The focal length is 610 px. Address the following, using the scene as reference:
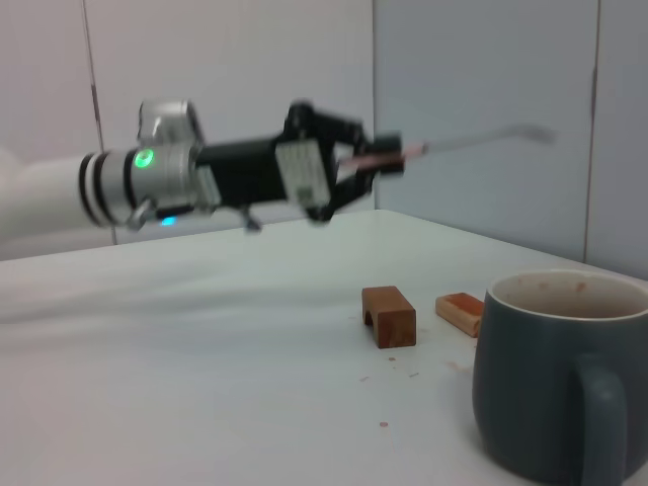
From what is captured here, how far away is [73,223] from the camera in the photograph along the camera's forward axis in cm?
48.3

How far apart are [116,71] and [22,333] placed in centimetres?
39.4

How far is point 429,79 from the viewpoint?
32.51 inches

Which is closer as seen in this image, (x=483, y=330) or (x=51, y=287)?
(x=483, y=330)

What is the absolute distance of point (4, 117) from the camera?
743mm

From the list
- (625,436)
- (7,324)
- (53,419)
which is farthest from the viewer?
(7,324)

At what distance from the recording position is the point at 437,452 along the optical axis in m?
0.33

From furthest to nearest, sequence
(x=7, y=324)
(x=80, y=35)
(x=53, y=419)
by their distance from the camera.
(x=80, y=35) → (x=7, y=324) → (x=53, y=419)

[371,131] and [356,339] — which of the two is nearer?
[356,339]

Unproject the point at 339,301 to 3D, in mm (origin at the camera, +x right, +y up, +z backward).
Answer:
(8, -53, -569)

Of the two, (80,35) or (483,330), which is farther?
(80,35)

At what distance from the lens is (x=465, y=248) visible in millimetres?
737

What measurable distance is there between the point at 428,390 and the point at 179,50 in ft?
1.96

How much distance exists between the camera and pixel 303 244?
0.78 meters

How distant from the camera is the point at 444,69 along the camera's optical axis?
2.616 feet

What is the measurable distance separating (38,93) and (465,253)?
1.795ft

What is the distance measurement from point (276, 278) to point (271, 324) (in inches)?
5.16

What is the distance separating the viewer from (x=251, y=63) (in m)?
0.85

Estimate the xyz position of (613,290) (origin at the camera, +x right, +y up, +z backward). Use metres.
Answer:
(0.148, -0.024, -0.325)

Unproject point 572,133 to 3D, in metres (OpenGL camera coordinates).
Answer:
(0.253, 0.117, -0.648)

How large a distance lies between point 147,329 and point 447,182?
1.545 feet

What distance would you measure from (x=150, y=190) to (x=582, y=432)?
334 millimetres

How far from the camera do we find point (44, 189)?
0.47 meters
